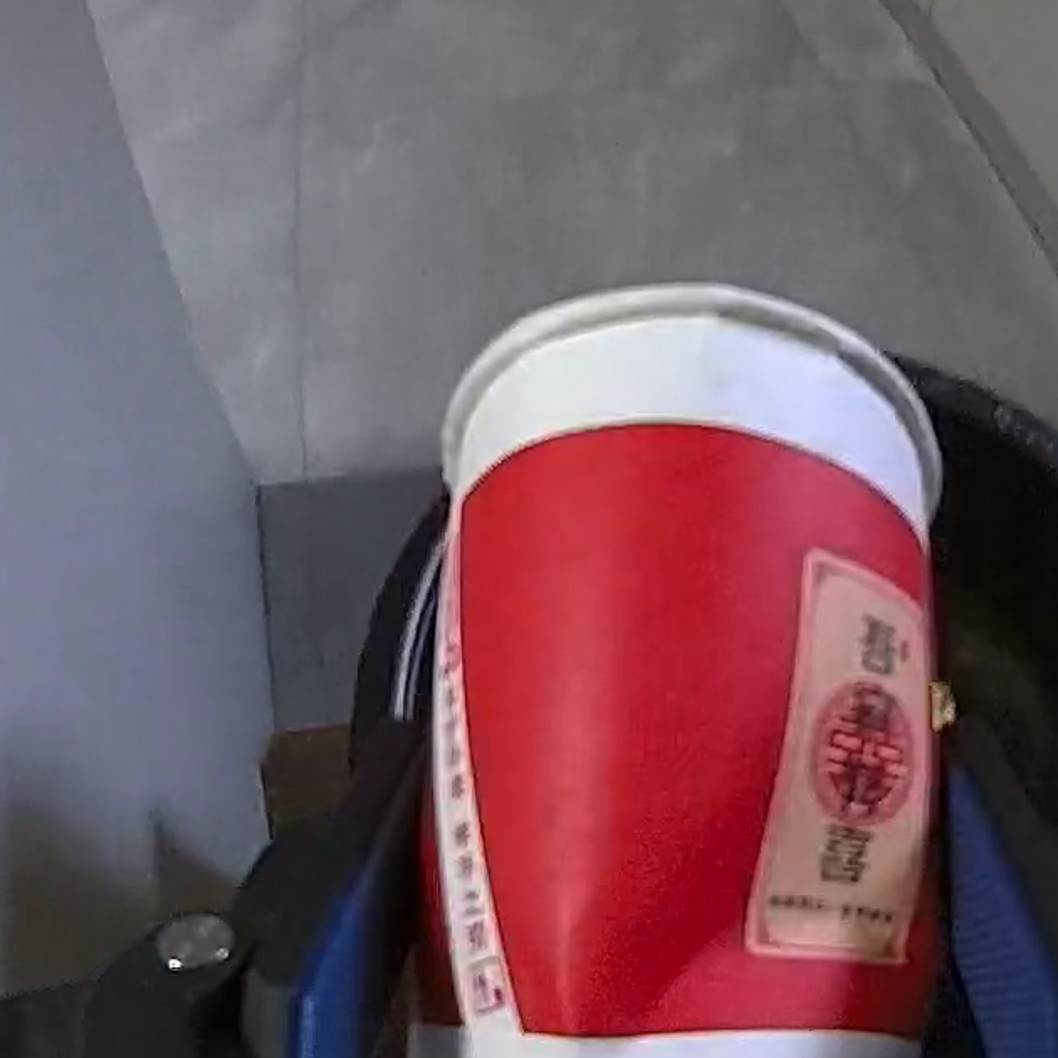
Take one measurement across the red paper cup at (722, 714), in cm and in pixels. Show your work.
Physical size: about 4.6 cm
Edges: (434, 698), (931, 726)
Size in pixels = sqrt((931 - 434)^2 + (726 - 698)^2) = 498 px
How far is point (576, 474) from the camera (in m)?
0.089
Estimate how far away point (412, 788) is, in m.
0.094
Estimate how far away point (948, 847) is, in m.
0.092
